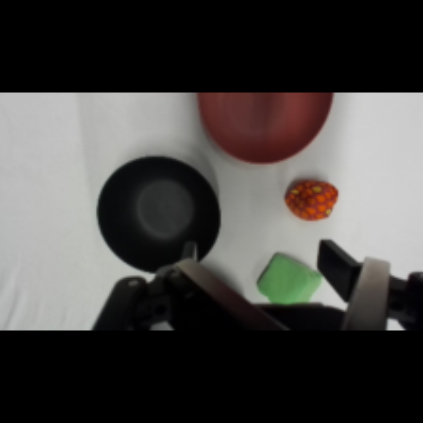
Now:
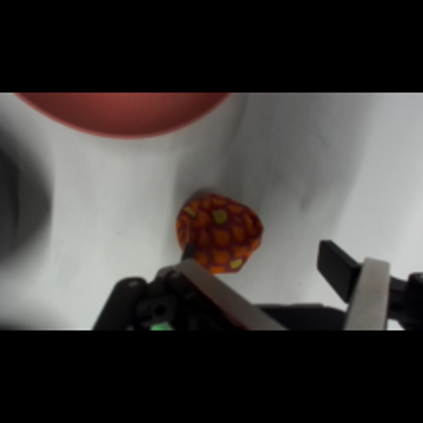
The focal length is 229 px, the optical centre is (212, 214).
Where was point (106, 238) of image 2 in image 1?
[246, 216]
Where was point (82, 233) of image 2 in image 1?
[234, 216]
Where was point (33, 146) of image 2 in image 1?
[207, 177]
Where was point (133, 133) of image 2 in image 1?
[274, 160]
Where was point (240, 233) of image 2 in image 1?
[327, 193]
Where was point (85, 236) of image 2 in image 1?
[236, 217]
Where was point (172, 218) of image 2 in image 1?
[279, 198]
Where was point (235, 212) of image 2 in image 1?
[321, 185]
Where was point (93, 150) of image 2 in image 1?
[236, 172]
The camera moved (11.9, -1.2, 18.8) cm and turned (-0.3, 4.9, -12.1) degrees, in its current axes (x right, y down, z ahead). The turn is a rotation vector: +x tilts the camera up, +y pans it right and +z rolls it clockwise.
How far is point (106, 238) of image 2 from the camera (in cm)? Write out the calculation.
In image 1: (246, 216)
Lens distortion: small
Without the rotation = (246, 216) rotated by (0.3, -4.9, 12.1) degrees = (225, 220)
Shift in x = 225 - 106 = 119 px
Pixels from centre = 225 - 212 = 13 px
Depth = (focal length × move right - pixels from centre × move ahead) / shift = (229 × 11.9 - 13 × 18.8) / 119 = (2725.1 - 244.4) / 119 = 2480.7 / 119 = 20.8 cm
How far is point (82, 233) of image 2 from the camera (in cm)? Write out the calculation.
In image 1: (234, 216)
Lens distortion: small
Without the rotation = (234, 216) rotated by (0.3, -4.9, 12.1) degrees = (214, 217)
Shift in x = 214 - 82 = 132 px
Pixels from centre = 214 - 212 = 2 px
Depth = (focal length × move right - pixels from centre × move ahead) / shift = (229 × 11.9 - 2 × 18.8) / 132 = (2725.1 - 37.6) / 132 = 2687.5 / 132 = 20.4 cm
